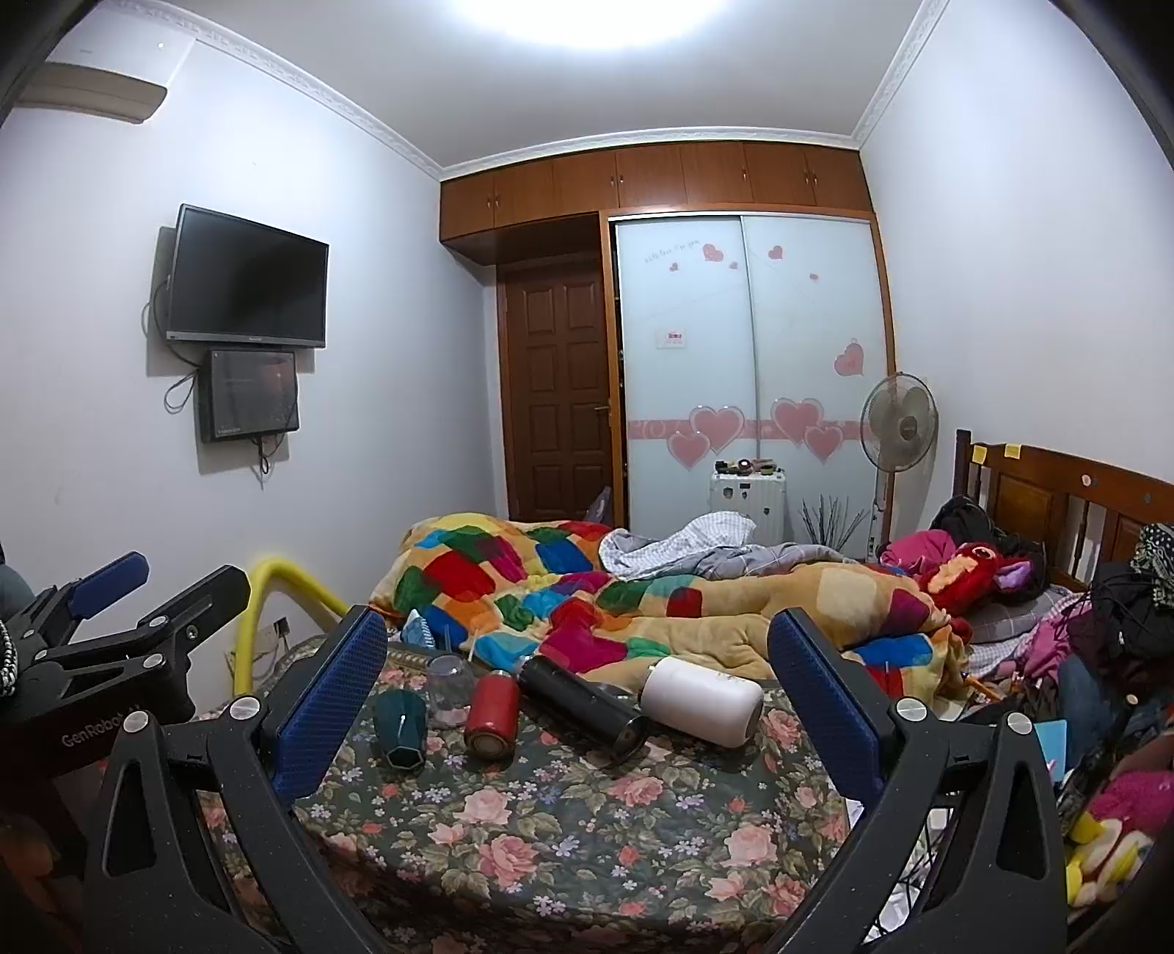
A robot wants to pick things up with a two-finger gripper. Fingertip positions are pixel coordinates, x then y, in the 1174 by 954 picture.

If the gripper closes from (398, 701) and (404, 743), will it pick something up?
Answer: No

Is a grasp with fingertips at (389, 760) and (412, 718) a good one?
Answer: No

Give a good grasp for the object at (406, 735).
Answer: [[370, 728], [432, 719]]

